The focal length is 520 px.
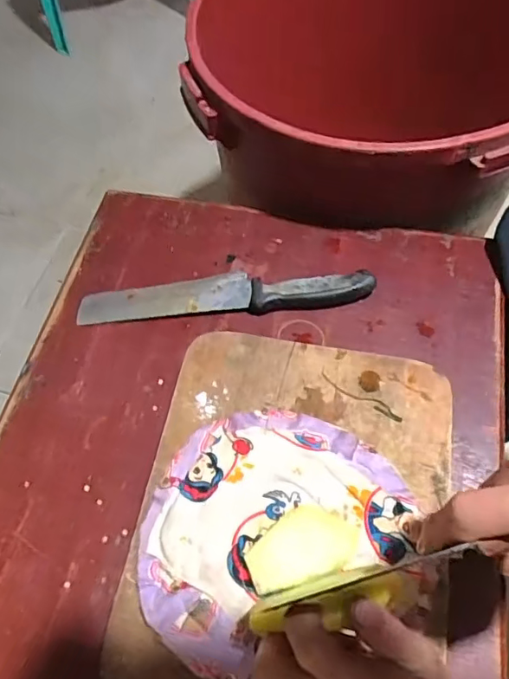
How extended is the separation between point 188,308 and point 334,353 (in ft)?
0.505

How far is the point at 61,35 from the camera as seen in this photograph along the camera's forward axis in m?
1.412

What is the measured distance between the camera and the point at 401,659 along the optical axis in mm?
288

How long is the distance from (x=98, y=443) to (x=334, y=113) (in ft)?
2.704

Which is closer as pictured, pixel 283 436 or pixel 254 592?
pixel 254 592

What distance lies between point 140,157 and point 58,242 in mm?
344

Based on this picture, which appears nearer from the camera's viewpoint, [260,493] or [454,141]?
[260,493]

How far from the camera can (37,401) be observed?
48.3 cm

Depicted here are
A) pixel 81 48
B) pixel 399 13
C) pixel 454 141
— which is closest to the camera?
pixel 454 141

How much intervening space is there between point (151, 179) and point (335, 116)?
521 millimetres

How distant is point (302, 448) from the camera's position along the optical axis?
0.423m

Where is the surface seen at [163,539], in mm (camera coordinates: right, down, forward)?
(-69, 151, 393)

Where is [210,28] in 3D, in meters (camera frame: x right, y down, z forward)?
(-0.067, -0.480, 0.801)

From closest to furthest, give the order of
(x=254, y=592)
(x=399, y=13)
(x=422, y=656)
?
1. (x=422, y=656)
2. (x=254, y=592)
3. (x=399, y=13)

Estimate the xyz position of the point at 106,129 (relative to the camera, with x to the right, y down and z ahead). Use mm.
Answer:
(-376, -532, 1317)

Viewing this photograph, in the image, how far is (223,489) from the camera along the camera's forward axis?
40.6cm

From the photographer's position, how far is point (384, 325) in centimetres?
51.3

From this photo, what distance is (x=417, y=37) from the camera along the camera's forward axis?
2.757ft

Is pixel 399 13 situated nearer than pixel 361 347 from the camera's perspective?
No

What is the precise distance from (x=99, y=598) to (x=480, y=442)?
1.113 feet

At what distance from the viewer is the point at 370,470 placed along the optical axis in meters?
0.410

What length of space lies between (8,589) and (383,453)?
31.8 cm

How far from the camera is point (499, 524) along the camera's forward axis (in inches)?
9.09
